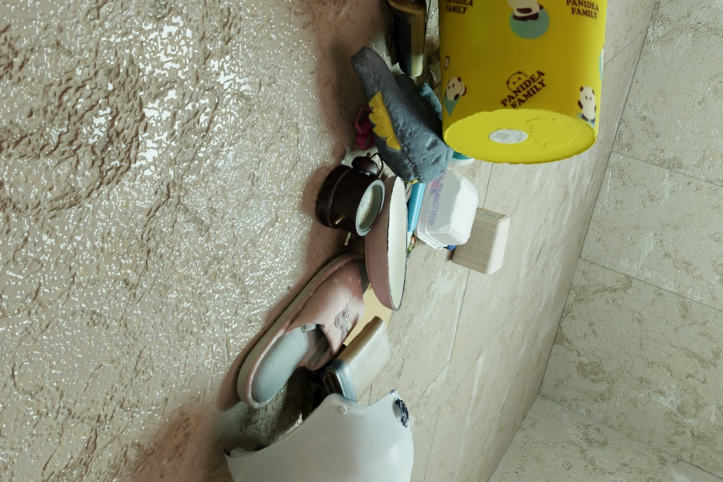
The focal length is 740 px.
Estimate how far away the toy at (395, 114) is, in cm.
95.7
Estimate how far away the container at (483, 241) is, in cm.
150.7
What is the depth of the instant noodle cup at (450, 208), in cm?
126.4
